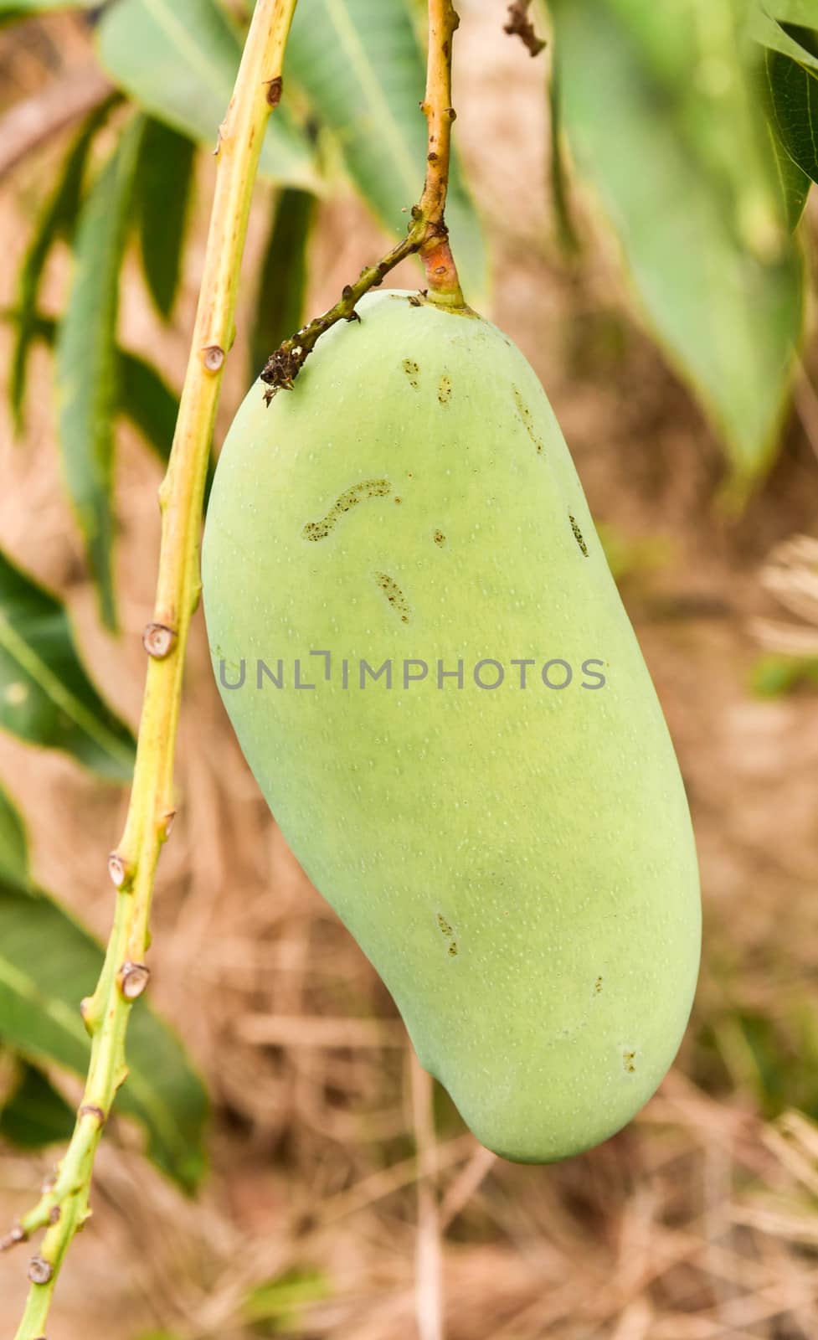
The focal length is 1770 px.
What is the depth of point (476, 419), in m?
0.286
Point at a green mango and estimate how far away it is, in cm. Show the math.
Pixel: (444, 755)
Endpoints: (336, 326), (590, 1143)
Size in the image = √((590 − 336)² + (1143 − 326)²) = 856 px
Physical size ≈ 14.0 cm
Distance from the camera = focal length × physical size ÷ size in the image = 1770 × 14.0 ÷ 856 = 28.9 cm
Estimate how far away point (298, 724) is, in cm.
29.4
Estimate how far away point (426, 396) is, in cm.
28.6
